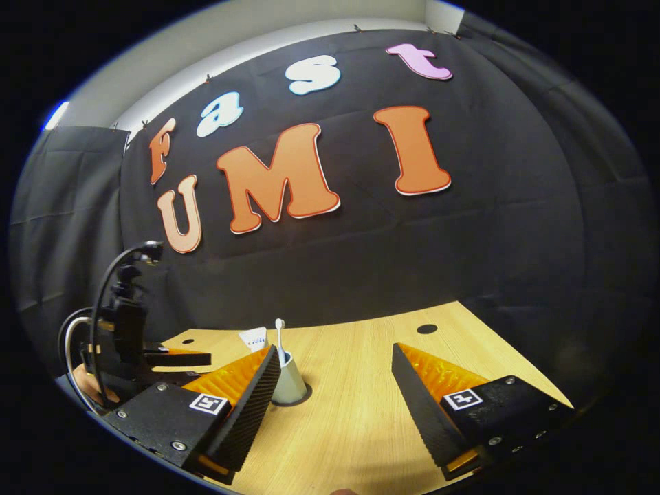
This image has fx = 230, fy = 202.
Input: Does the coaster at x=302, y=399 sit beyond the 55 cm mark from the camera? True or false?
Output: false
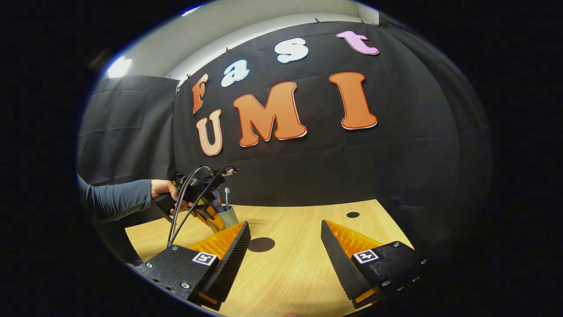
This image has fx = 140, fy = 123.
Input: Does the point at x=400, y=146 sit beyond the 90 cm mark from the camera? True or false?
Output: false
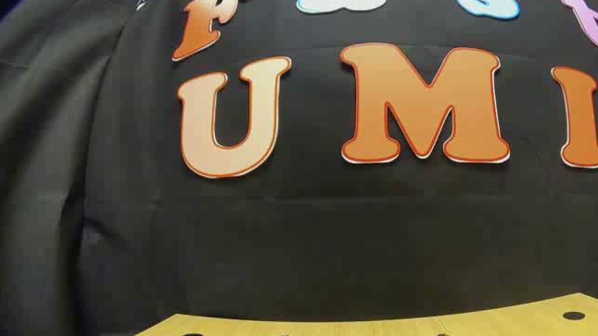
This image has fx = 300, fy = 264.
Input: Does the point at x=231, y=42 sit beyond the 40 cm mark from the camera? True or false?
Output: true
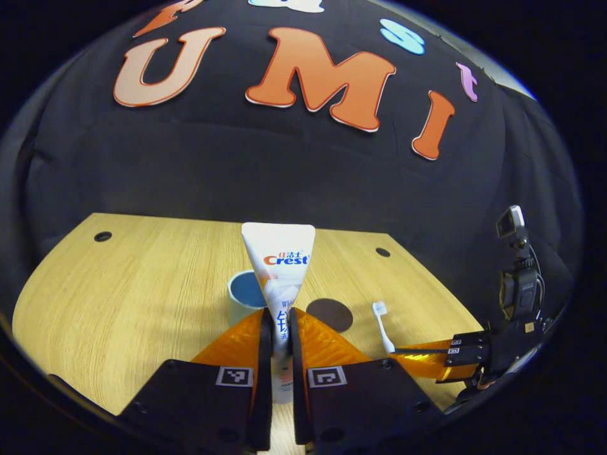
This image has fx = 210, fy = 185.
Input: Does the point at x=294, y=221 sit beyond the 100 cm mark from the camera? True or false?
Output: false
